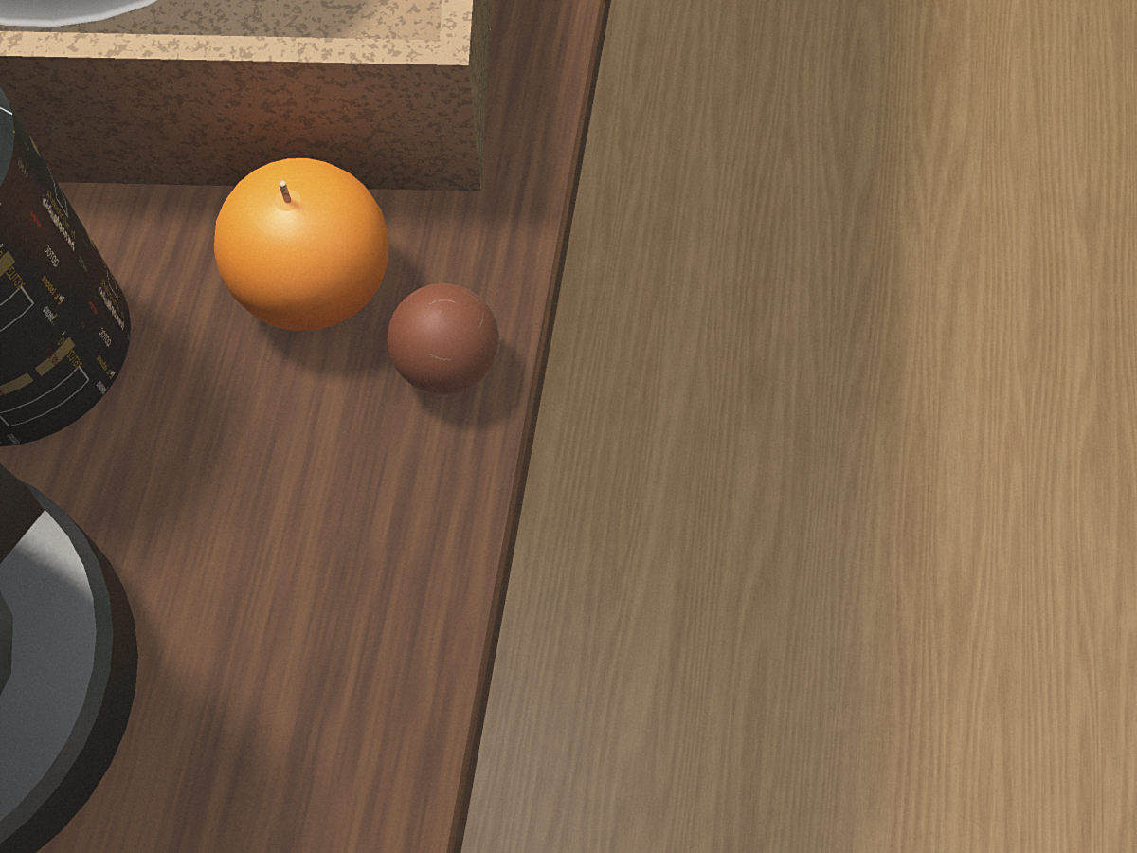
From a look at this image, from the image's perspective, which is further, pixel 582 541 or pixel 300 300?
pixel 582 541

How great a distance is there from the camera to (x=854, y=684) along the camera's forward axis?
41.50 inches

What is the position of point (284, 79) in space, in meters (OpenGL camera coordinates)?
(-0.099, 0.121, -0.465)

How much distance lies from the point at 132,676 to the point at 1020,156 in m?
1.065

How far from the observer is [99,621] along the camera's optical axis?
1.366 ft

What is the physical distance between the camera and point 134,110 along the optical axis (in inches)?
19.00

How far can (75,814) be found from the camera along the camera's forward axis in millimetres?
421

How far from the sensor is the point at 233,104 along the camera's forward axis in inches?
18.83

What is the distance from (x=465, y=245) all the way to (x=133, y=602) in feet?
0.591

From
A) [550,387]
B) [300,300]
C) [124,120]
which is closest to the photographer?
[300,300]

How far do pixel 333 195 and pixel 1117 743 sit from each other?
836 millimetres

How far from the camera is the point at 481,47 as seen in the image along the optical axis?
0.513 meters

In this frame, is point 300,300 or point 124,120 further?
point 124,120

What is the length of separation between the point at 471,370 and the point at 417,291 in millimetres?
34

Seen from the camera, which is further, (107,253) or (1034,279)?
(1034,279)

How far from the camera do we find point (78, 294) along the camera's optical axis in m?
0.440

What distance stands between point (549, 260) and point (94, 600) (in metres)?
0.207

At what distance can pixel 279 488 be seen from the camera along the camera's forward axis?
1.547 ft

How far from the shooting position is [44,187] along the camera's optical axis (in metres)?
0.409

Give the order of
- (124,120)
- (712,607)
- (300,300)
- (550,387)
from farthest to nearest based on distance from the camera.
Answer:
(550,387), (712,607), (124,120), (300,300)

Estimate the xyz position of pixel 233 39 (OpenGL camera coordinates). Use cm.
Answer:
(-11.6, 13.4, -46.0)

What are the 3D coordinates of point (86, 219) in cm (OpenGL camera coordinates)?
(-18.8, 8.1, -51.8)

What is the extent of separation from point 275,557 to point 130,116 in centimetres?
17.1
